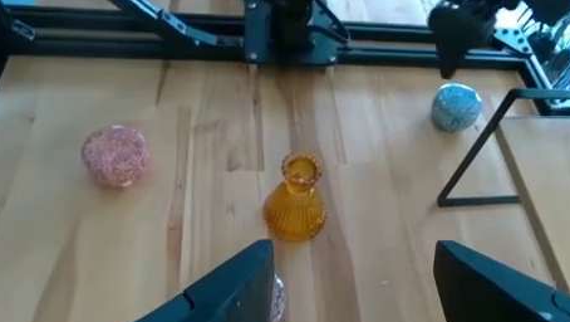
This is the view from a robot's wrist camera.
> From the camera, how far is pixel [468, 271], in m? Number only.
0.081
> Which sits in front relative to the camera, pixel [332, 146] or pixel [79, 252]?
pixel [79, 252]
> Answer this for the image: pixel [539, 45] closer to the camera than pixel [53, 145]? Return a boolean.
False
> Give me the depth of pixel [295, 74]. I need it in m. Number only.
0.574
> What's the distance from my viewpoint to pixel [350, 140], in m? Number only.
0.515
> Tell me how far it is between pixel [53, 145] and pixel [295, 74]. I need it in m. Number only.
0.307
